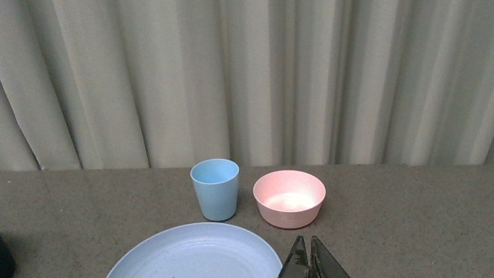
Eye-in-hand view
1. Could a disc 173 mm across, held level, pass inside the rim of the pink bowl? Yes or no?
no
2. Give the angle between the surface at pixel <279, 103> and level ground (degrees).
90°
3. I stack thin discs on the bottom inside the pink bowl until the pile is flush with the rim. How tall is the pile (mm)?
42 mm
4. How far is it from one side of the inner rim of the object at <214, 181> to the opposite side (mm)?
72 mm
